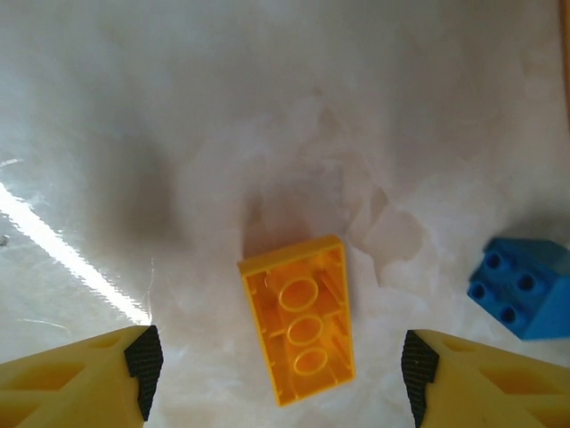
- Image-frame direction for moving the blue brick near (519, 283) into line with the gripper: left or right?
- Left.
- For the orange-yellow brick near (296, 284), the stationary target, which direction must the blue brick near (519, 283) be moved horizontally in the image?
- Left.
